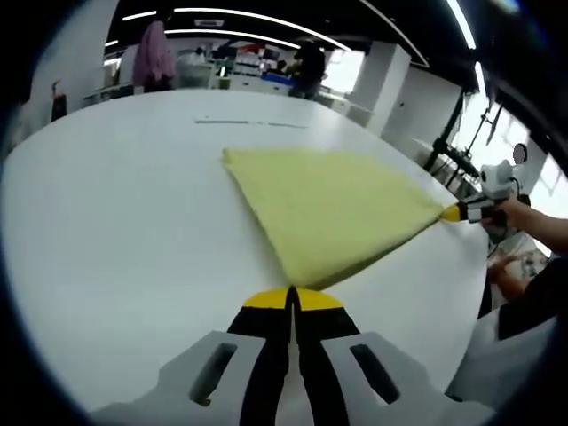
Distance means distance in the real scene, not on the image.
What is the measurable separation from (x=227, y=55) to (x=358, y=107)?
4.050 metres

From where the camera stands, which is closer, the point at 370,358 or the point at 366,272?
the point at 370,358

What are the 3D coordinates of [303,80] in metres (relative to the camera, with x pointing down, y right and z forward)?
(-1.597, 0.139, 1.952)

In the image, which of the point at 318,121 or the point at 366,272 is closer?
the point at 366,272

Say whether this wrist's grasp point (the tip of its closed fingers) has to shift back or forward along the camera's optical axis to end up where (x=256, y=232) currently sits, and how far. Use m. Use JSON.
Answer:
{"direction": "forward", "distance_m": 0.043}

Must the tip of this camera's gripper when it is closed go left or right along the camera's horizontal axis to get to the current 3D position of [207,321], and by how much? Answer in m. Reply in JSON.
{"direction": "left", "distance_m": 0.052}

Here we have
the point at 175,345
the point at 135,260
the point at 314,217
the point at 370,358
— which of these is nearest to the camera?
the point at 370,358

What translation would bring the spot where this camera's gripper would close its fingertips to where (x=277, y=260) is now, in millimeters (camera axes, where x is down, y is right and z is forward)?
(-8, -9, 24)

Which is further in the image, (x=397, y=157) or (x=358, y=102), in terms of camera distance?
(x=358, y=102)

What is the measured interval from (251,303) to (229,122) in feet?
1.317

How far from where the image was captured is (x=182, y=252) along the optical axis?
12.9cm

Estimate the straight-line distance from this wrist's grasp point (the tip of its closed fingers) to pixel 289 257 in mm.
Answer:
22

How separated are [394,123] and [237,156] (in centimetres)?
512.3

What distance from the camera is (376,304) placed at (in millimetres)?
129

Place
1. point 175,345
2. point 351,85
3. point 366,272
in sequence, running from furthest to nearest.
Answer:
point 351,85 > point 366,272 > point 175,345

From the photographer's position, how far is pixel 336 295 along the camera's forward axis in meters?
0.129

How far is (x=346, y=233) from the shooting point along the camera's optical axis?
179mm

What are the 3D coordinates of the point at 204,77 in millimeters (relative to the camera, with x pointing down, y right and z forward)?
(-1443, -965, 1538)

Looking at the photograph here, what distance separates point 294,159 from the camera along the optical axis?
0.282 m

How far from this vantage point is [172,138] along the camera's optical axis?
0.270 m

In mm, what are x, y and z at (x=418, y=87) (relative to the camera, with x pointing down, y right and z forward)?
(-3004, 3141, 3138)

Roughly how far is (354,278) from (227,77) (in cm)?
239.5

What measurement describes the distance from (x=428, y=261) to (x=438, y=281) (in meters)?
0.033

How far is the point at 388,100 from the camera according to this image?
3397 millimetres

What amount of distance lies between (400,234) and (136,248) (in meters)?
0.279

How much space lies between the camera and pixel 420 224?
23.6 cm

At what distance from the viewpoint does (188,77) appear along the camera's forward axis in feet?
4.715
